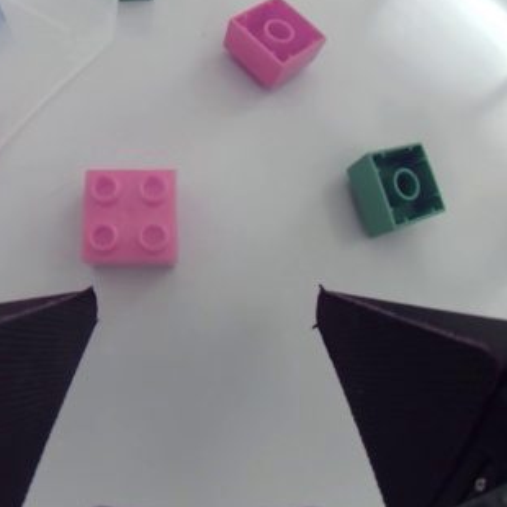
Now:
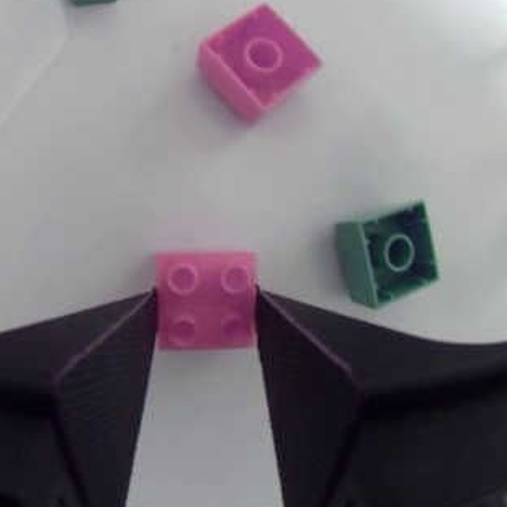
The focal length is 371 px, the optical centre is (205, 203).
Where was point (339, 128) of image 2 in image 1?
[341, 98]
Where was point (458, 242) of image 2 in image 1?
[458, 197]
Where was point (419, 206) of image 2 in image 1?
[418, 147]
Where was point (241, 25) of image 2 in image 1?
[260, 9]
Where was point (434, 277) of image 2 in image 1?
[441, 207]
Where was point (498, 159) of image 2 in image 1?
[482, 131]
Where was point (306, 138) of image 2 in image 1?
[315, 104]
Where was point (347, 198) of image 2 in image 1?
[355, 153]
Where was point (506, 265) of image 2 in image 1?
[506, 223]
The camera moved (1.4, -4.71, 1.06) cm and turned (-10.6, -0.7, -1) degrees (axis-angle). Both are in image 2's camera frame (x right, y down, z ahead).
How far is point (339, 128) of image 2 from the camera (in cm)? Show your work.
Same point in image 1: (341, 98)
Lens distortion: too large to triangulate
Estimated depth: about 13.8 cm
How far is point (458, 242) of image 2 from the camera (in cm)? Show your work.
Same point in image 1: (458, 197)
Lens distortion: too large to triangulate
Estimated depth: about 14.1 cm
